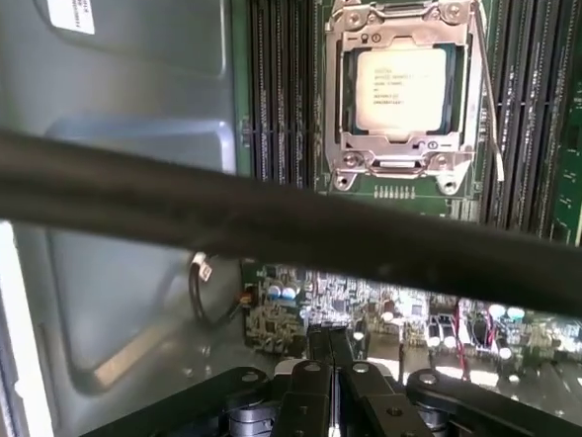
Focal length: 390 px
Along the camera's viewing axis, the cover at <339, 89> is 202 mm out.
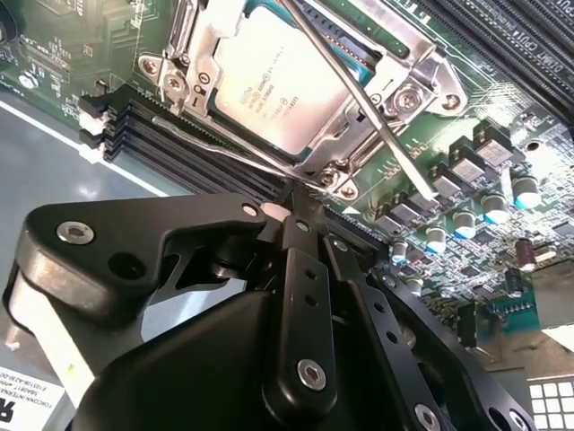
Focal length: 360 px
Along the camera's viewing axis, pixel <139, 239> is 77 mm out.
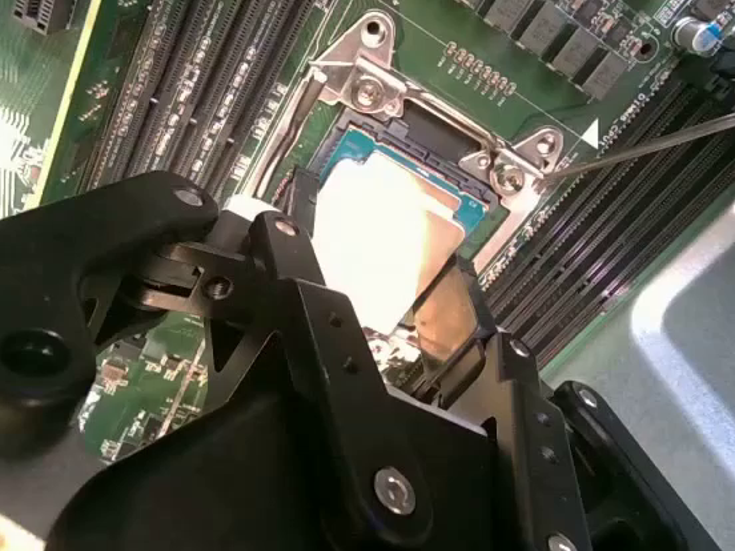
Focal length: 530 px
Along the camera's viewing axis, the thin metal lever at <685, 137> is 108 mm out.
